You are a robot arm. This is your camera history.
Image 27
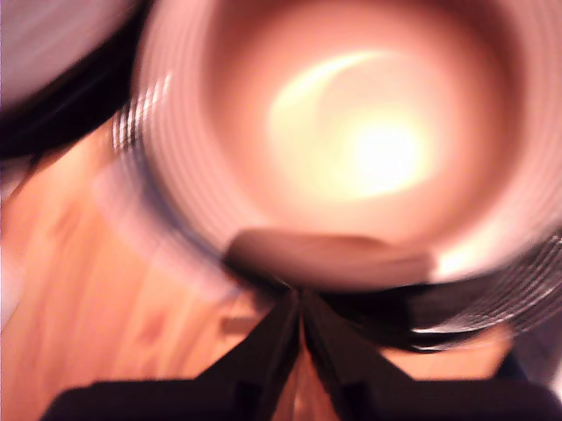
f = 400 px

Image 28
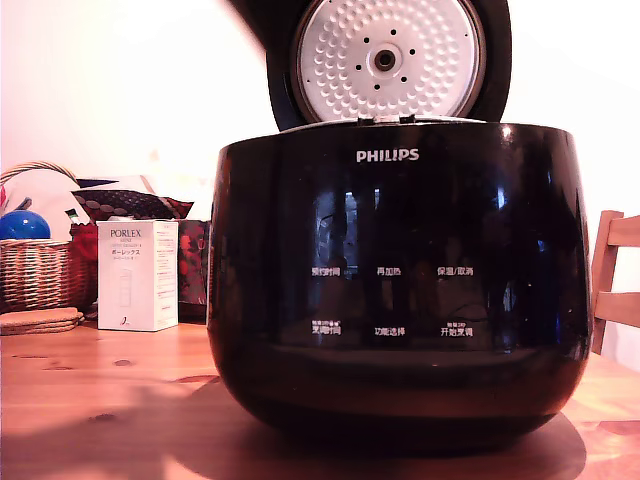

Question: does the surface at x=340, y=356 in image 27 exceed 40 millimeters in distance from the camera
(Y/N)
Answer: Y

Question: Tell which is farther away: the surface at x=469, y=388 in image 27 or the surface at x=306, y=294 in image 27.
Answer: surface at x=306, y=294 in image 27

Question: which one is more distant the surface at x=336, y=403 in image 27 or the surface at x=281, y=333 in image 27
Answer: surface at x=281, y=333 in image 27

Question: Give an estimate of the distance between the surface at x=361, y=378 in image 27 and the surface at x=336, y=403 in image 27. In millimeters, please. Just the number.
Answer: 7

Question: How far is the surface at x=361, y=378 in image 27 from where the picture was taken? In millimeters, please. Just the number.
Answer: 78

